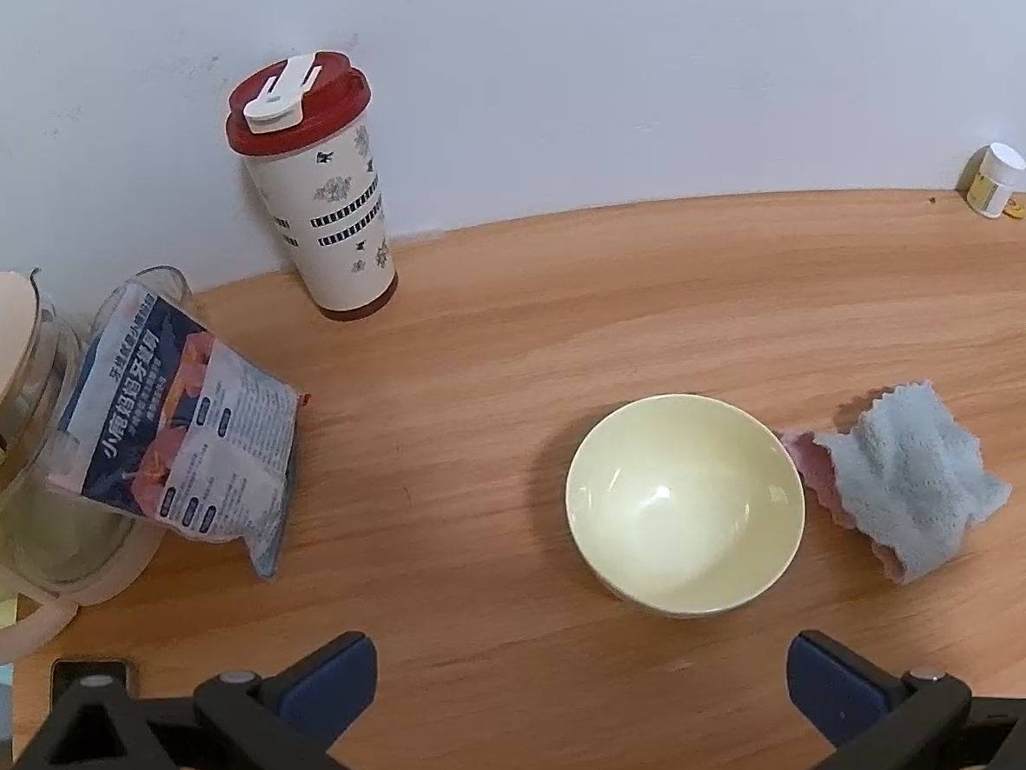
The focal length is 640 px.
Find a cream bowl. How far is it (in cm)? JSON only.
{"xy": [681, 493], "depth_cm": 37.4}
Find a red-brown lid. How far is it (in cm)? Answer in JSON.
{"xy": [339, 93], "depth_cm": 31.5}
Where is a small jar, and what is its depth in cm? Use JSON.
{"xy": [1000, 171], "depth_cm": 50.3}
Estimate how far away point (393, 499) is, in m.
0.40
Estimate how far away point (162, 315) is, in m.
0.33
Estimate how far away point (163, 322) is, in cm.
32.7
